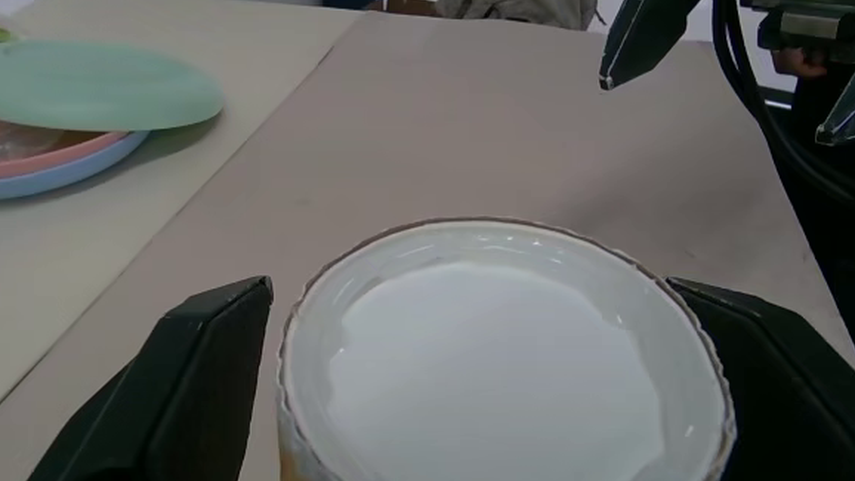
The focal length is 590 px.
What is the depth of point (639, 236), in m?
0.360
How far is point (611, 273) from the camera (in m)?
0.083
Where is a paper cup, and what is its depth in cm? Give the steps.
Location: (506, 421)
Edge pixels: (278, 416), (732, 413)
Span in pixels = √((732 - 278)² + (416 - 413)²) = 454 px
Actual span ≈ 5.2 cm
Distance = focal length × actual span / span in pixels = 590 × 5.2 / 454 = 6.8 cm
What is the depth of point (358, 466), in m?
0.062
